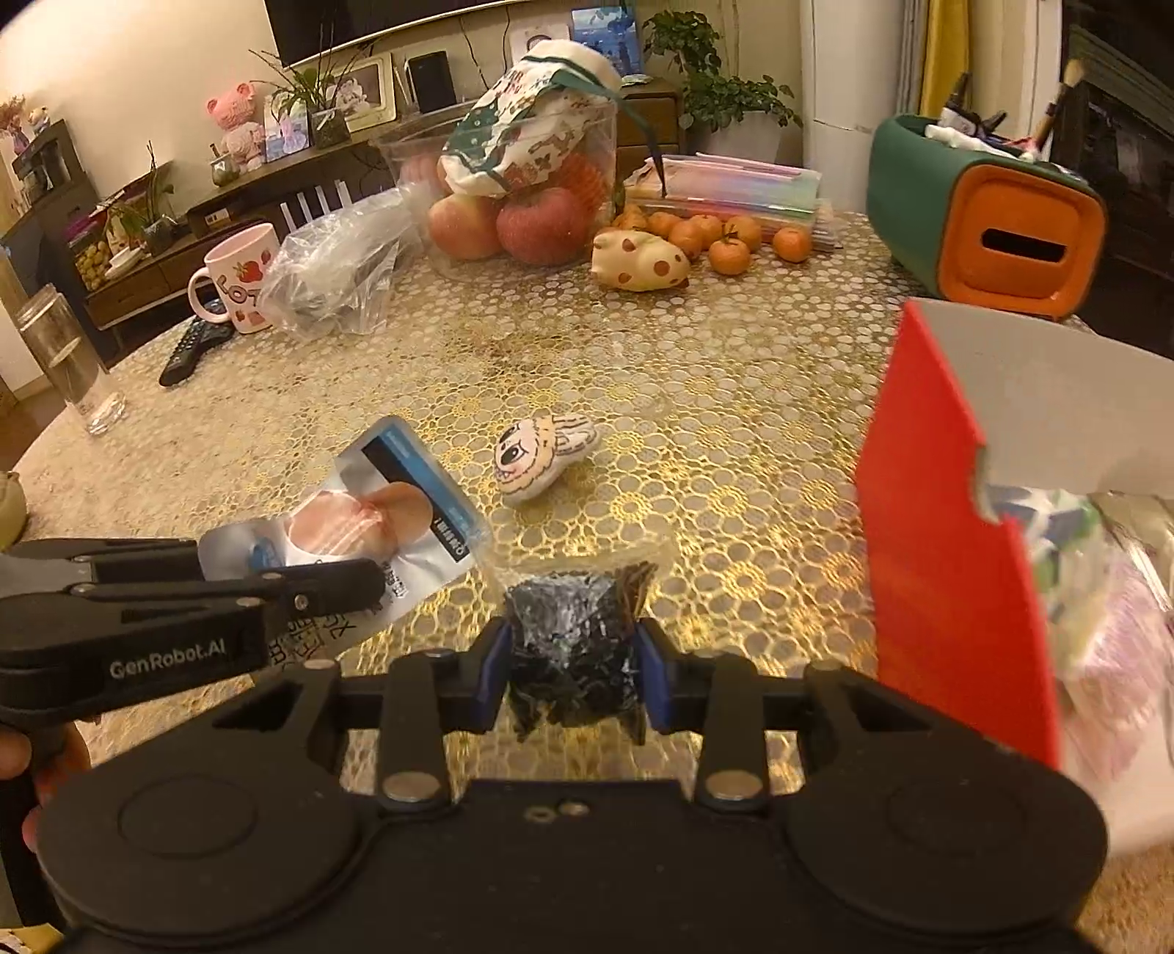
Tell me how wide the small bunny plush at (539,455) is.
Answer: 6 cm.
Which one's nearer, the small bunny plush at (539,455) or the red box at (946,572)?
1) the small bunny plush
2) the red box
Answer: 2) the red box
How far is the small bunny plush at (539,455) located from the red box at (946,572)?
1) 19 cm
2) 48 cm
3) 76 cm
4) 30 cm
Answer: 1) 19 cm
